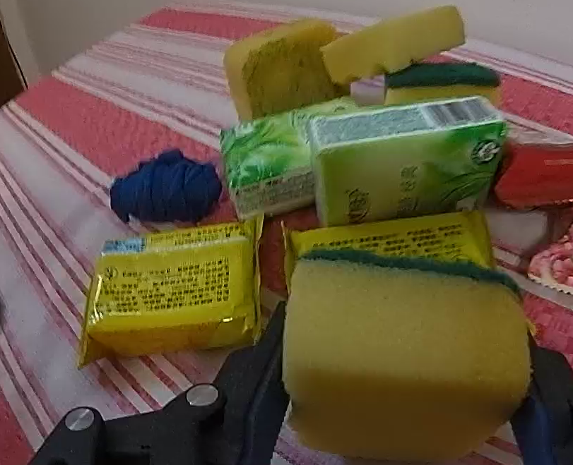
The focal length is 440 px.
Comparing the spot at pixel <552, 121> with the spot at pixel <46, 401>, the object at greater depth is the spot at pixel <552, 121>.
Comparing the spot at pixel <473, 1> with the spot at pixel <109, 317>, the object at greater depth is the spot at pixel <473, 1>.
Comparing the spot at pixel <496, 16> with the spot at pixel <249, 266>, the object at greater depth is the spot at pixel <496, 16>.
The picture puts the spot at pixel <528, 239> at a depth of 16.2 cm.
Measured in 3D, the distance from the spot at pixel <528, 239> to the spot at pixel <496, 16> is 21.9 cm.
